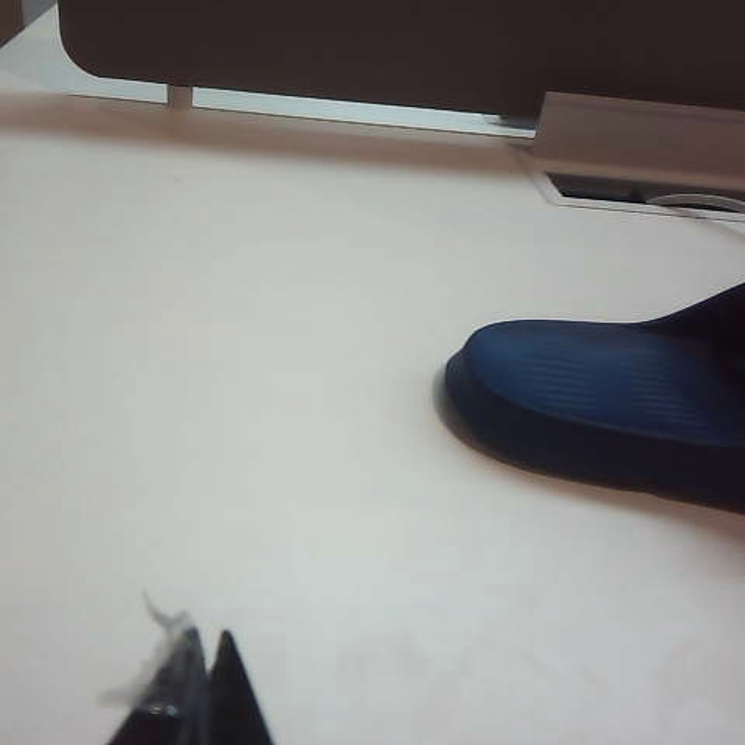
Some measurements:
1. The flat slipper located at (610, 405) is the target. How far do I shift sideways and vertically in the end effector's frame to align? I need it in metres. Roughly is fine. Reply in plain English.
It's 0.15 metres to the right and 0.08 metres down.
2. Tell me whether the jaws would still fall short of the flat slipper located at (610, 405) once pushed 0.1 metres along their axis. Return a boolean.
True
